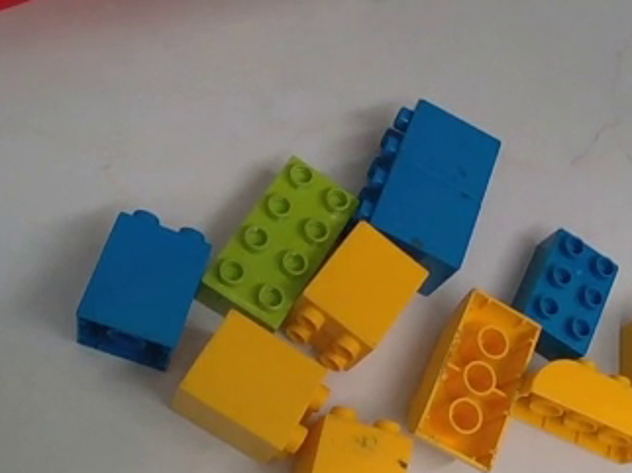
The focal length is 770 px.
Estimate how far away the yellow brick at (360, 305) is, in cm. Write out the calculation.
Actual size ≈ 3.1 cm
Opposite edges: (318, 272), (389, 328)
Apparent size = sqrt((389 - 318)^2 + (328 - 272)^2) = 90 px
Distance from the camera = focal length * actual size / apparent size = 770 * 3.1 / 90 = 26.5 cm
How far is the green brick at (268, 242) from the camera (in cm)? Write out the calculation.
Actual size ≈ 2.9 cm
Opposite edges: (244, 225), (312, 272)
Apparent size = sqrt((312 - 244)^2 + (272 - 225)^2) = 83 px
Distance from the camera = focal length * actual size / apparent size = 770 * 2.9 / 83 = 26.9 cm
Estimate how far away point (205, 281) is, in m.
0.266
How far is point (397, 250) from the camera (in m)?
0.281
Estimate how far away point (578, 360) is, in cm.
31.3
